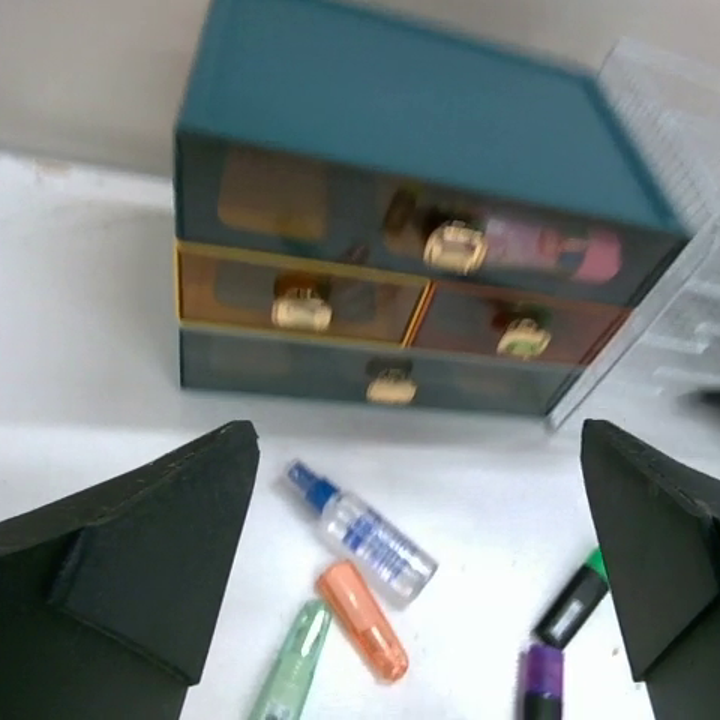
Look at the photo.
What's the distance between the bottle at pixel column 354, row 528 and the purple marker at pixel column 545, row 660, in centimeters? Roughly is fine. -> 16 centimetres
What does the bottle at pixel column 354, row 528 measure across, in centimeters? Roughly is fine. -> 4 centimetres
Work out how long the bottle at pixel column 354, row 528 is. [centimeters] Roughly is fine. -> 13 centimetres
